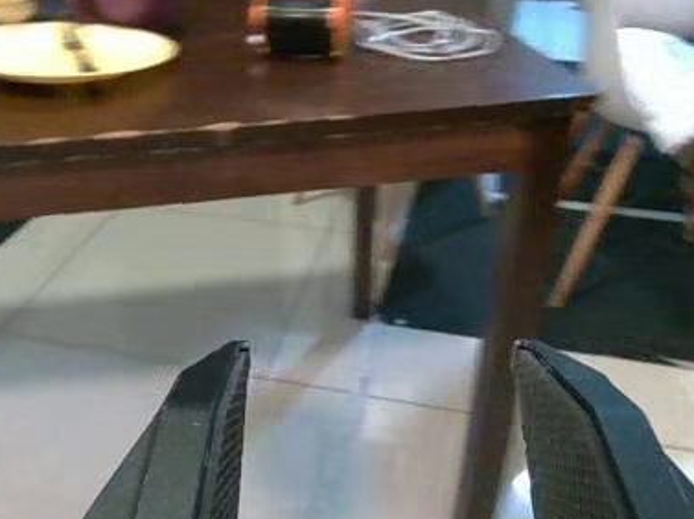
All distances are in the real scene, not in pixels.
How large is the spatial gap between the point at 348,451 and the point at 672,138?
2.350 ft

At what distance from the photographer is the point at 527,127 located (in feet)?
2.148

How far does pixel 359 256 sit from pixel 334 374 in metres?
0.227

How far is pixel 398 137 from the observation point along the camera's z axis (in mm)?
625

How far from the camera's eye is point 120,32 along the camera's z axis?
0.754 m

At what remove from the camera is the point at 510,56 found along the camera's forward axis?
0.737 metres

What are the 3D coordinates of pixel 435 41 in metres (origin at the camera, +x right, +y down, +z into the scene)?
(0.090, -0.224, 0.776)

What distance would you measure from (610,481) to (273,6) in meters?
0.690

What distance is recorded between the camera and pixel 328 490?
1108mm

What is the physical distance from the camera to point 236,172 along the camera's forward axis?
603 millimetres

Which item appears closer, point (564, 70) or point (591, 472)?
point (591, 472)

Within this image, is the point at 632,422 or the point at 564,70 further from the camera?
the point at 564,70

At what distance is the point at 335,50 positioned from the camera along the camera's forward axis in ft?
2.392

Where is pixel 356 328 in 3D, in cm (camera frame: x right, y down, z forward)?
(1.6, 13.2, 142.1)

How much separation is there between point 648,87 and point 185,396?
1344mm

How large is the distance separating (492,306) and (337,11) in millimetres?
340

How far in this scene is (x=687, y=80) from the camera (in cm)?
129.0

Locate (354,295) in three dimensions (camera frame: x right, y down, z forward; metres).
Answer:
(0.013, 0.070, 1.442)

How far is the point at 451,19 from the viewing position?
0.840 metres

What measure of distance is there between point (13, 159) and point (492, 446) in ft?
2.005

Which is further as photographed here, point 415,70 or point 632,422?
point 415,70
